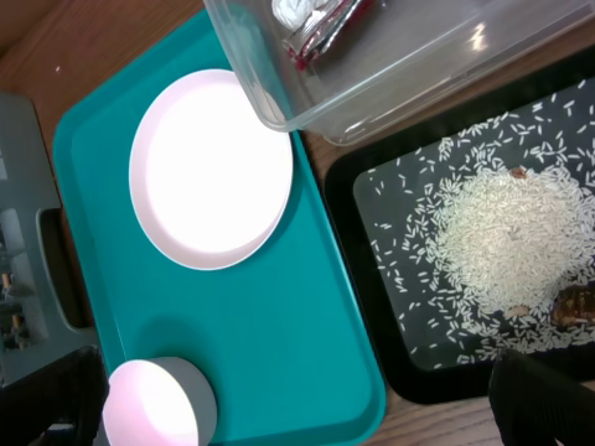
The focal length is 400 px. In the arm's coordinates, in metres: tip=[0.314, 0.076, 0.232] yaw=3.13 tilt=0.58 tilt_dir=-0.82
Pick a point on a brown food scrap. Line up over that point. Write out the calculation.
Brown food scrap: pixel (588, 305)
Going straight down, the gripper lands at: (422, 261)
Gap right in the image ≈ 0.104 m
Gap up in the image ≈ -0.021 m
Image right, in the arm's axes = (cos(yaw), sin(yaw)) = (cos(3.13), sin(3.13)) = (-1.000, 0.012)
Image up, in the arm's axes = (-sin(yaw), cos(yaw)) = (-0.012, -1.000)
Move = gap right * image right + gap up * image up = 0.104 * (-1.000, 0.012) + (-0.021) * (-0.012, -1.000) = (-0.104, 0.022) m
New position = tip + move = (0.314, 0.076) + (-0.104, 0.022) = (0.210, 0.098) m
Length of the move = sqrt((-0.104)^2 + 0.022^2) = 0.106 m
Lined up before moving (within 0.02 m)? 0.106 >= 0.02, so no
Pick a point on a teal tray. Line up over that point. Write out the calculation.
Teal tray: pixel (257, 320)
Going straight down, the gripper lands at: (422, 261)
Gap right in the image ≈ -0.148 m
Gap up in the image ≈ -0.064 m
Image right, in the arm's axes = (cos(yaw), sin(yaw)) = (cos(3.13), sin(3.13)) = (-1.000, 0.012)
Image up, in the arm's axes = (-sin(yaw), cos(yaw)) = (-0.012, -1.000)
Move = gap right * image right + gap up * image up = -0.148 * (-1.000, 0.012) + (-0.064) * (-0.012, -1.000) = (0.149, 0.062) m
New position = tip + move = (0.314, 0.076) + (0.149, 0.062) = (0.463, 0.138) m
Length of the move = sqrt(0.149^2 + 0.062^2) = 0.161 m
Lined up before moving (within 0.02 m)? 0.161 >= 0.02, so no
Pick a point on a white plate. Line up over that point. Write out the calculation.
White plate: pixel (210, 161)
Going straight down, the gripper lands at: (422, 261)
Gap right in the image ≈ -0.201 m
Gap up in the image ≈ 0.087 m
Image right, in the arm's axes = (cos(yaw), sin(yaw)) = (cos(3.13), sin(3.13)) = (-1.000, 0.012)
Image up, in the arm's axes = (-sin(yaw), cos(yaw)) = (-0.012, -1.000)
Move = gap right * image right + gap up * image up = -0.201 * (-1.000, 0.012) + 0.087 * (-0.012, -1.000) = (0.200, -0.089) m
New position = tip + move = (0.314, 0.076) + (0.200, -0.089) = (0.514, -0.013) m
Length of the move = sqrt(0.200^2 + (-0.089)^2) = 0.219 m
Lined up before moving (within 0.02 m)? 0.219 >= 0.02, so no
